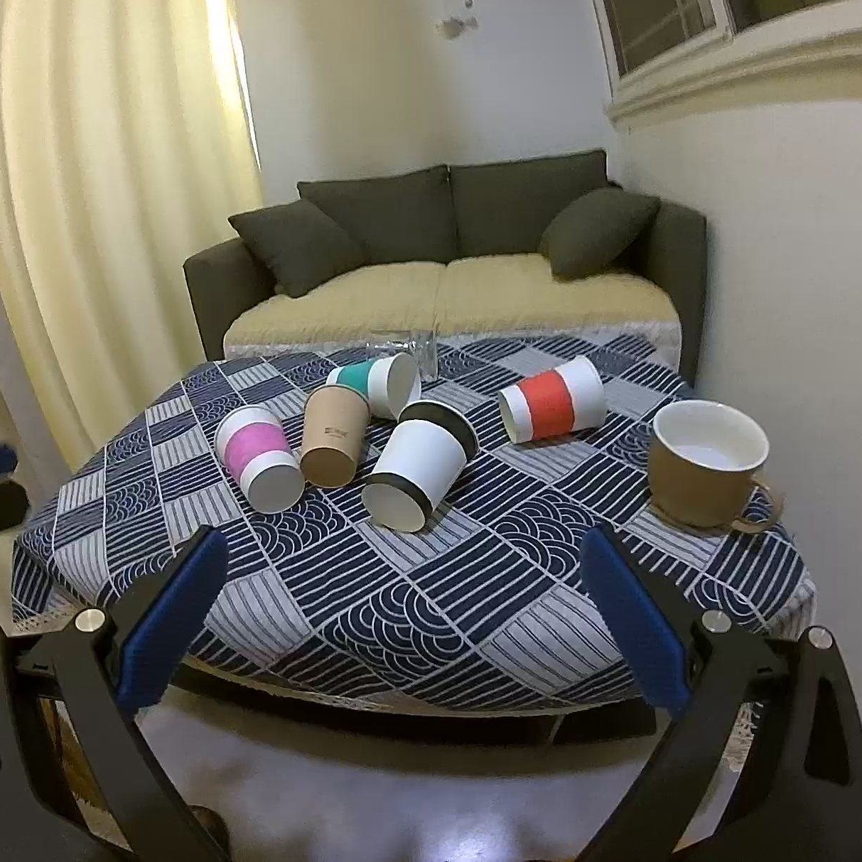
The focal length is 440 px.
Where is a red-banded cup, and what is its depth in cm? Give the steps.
Pixel: (552, 399)
Endpoints: (540, 373), (566, 435)
Size in pixels = sqrt((566 - 540)^2 + (435 - 373)^2) = 67 px
Physical size ≈ 6.4 cm
Depth = focal length * physical size / size in pixels = 440 * 6.4 / 67 = 42.0 cm
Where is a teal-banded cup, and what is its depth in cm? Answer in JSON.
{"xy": [379, 381], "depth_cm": 45.3}
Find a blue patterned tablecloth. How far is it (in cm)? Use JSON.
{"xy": [406, 614], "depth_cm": 26.1}
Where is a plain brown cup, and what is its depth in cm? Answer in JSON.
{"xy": [333, 445], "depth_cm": 37.6}
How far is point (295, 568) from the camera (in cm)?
31.5
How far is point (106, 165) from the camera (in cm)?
88.2
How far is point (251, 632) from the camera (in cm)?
27.5
